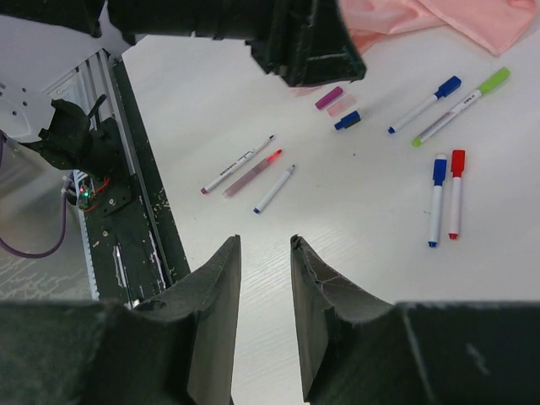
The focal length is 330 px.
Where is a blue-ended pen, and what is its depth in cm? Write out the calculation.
Pixel: (452, 83)
Opposite edges: (388, 132), (459, 79)
Size in the image = sqrt((459 - 388)^2 + (132 - 79)^2) = 89 px
Physical size: about 10.6 cm
Distance = focal length * physical size / size in the image = 330 * 10.6 / 89 = 39.3 cm
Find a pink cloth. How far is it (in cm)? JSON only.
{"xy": [494, 23], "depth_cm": 41.4}
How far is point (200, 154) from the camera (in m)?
0.526
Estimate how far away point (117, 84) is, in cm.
67.4
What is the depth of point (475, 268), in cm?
34.4
